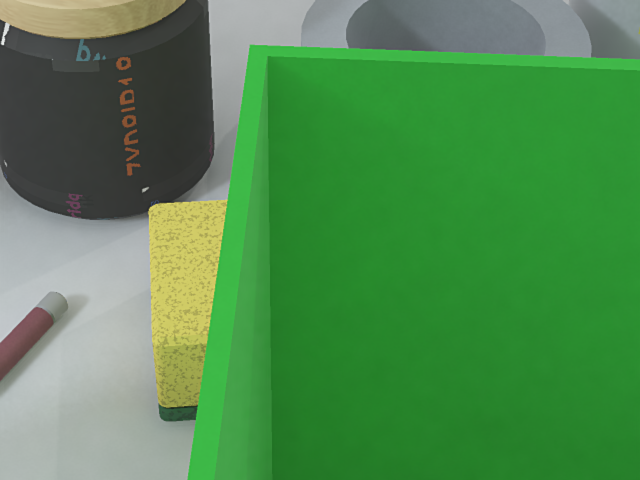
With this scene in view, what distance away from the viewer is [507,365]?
1.160 ft

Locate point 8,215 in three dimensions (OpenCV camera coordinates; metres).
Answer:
(-0.117, -0.009, 0.508)

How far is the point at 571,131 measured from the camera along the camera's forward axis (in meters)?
0.301

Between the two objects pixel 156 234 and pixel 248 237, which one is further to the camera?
pixel 156 234

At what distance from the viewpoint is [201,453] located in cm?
21.1

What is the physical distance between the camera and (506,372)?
1.166ft

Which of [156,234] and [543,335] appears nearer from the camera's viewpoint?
[543,335]

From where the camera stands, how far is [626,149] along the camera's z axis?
0.998ft

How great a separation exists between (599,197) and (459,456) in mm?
100

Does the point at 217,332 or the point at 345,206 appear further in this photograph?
the point at 345,206

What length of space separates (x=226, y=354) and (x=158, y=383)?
20.1cm

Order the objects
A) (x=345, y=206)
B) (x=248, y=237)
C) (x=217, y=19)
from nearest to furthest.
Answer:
(x=248, y=237) → (x=345, y=206) → (x=217, y=19)

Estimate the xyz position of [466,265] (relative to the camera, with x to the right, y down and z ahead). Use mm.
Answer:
(36, 6, 330)

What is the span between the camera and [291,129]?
0.304 metres

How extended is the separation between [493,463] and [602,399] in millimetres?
39

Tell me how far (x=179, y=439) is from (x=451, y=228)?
0.147 meters

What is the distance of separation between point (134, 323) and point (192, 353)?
0.195 ft

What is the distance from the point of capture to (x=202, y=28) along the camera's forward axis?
479mm

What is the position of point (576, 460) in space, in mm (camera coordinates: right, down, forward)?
(72, 62, 378)

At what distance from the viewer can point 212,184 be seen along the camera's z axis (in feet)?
1.717

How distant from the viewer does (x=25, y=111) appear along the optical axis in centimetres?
47.2

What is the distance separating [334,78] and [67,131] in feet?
0.654

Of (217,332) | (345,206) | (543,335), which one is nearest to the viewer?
(217,332)
